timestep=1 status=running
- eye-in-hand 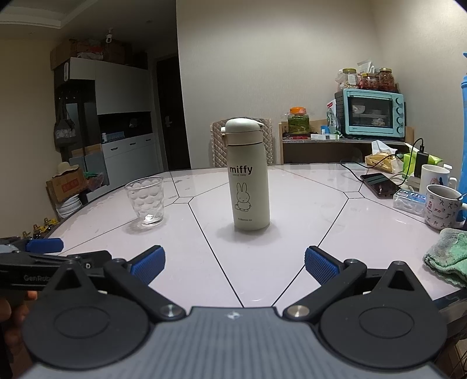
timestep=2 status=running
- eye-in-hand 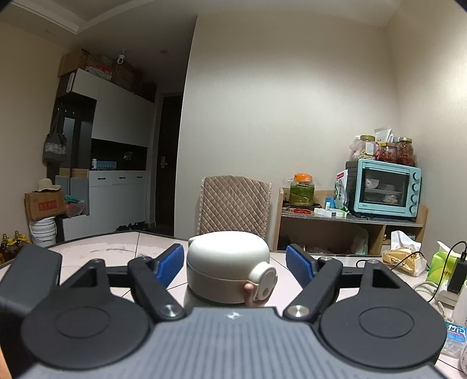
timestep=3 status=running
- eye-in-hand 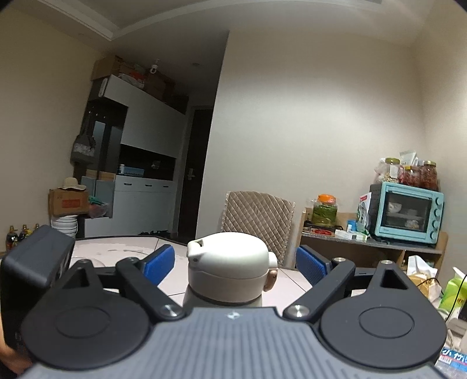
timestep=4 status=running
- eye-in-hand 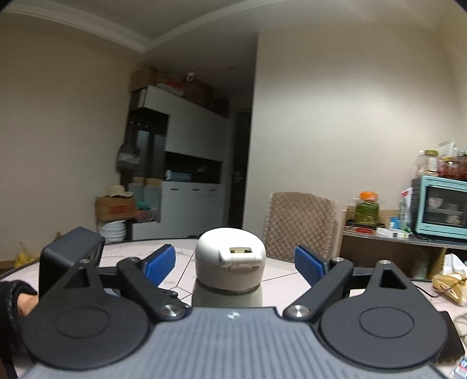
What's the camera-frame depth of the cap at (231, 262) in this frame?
Around 0.5 ft
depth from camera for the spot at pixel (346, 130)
Around 4.1 ft
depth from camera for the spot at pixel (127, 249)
Around 2.1 ft
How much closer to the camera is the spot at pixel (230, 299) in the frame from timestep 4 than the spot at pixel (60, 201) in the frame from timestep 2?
4.8 ft
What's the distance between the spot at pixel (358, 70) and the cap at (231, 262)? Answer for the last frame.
Around 5.3 ft
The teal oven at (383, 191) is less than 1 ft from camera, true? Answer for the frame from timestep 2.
No
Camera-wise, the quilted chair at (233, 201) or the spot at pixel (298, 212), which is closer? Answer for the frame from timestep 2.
The spot at pixel (298, 212)
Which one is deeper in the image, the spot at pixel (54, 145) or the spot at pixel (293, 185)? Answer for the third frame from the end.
The spot at pixel (54, 145)
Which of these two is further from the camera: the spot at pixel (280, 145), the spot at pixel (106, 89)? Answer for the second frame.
The spot at pixel (106, 89)
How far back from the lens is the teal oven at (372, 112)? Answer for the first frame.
Around 3.7 ft
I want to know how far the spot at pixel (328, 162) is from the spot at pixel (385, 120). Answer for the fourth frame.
Around 1.7 ft
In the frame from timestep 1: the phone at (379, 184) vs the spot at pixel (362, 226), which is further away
The phone at (379, 184)
